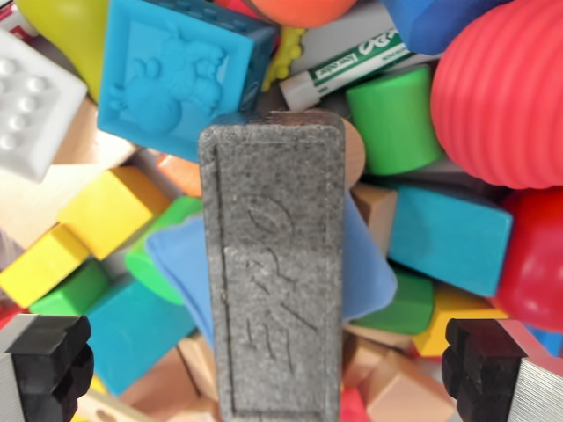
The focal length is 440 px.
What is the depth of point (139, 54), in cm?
17.3
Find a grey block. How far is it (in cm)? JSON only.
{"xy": [273, 169], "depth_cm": 15.4}
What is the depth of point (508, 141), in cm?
17.3
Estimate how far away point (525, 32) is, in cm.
16.5
